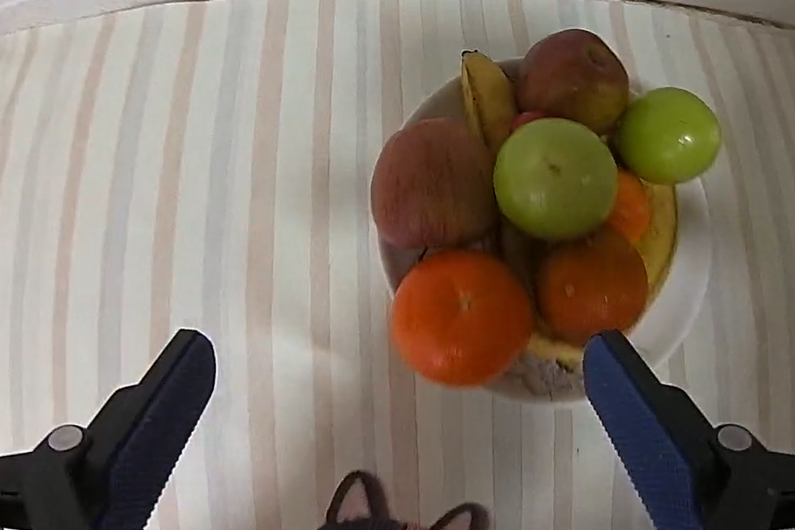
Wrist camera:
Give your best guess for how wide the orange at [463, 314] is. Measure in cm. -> 6.1cm
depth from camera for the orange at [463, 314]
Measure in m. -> 0.203m
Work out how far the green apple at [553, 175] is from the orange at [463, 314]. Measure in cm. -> 6.9cm
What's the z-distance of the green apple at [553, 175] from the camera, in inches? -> 7.5in
